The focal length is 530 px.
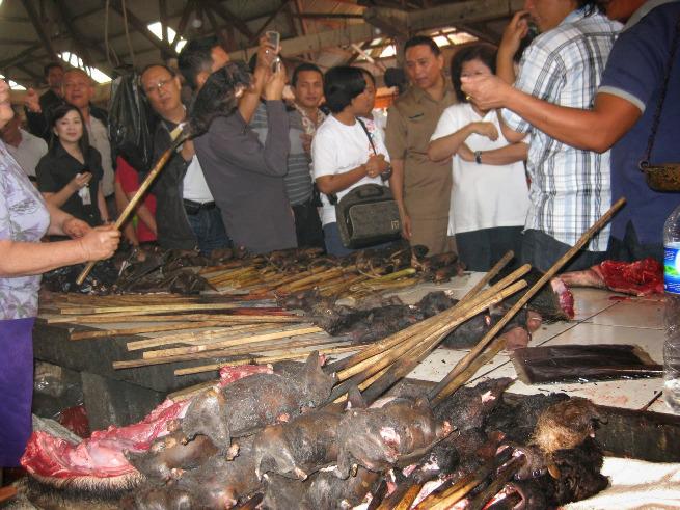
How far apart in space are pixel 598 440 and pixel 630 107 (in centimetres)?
161

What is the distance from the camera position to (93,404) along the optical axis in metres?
3.46

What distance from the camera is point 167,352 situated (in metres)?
2.38

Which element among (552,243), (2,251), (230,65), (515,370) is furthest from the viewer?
(230,65)

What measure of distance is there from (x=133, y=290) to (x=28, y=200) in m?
1.58

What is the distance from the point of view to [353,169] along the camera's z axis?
503 cm

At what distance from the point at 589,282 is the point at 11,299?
3.21m

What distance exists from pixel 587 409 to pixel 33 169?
24.4 ft

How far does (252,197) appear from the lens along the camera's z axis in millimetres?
4891

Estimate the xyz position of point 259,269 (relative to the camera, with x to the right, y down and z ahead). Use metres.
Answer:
(-0.67, 0.12, 4.42)

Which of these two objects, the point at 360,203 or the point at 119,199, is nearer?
the point at 360,203

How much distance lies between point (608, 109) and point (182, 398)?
7.56ft

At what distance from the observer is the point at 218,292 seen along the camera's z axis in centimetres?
400

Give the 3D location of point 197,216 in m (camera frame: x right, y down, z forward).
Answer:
(-1.45, -0.39, 5.46)

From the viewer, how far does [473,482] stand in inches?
56.9

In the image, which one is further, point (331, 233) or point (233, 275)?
point (331, 233)

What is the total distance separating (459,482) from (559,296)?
1.52 metres

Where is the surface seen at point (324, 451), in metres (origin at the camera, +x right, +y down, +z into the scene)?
(-0.04, 0.53, 1.44)

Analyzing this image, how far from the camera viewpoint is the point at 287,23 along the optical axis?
50.9 feet

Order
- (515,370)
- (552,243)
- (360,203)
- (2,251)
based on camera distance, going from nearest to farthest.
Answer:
(515,370)
(2,251)
(552,243)
(360,203)

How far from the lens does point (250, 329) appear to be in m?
2.79

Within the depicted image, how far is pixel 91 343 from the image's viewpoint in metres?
3.15

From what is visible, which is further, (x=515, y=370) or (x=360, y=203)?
(x=360, y=203)
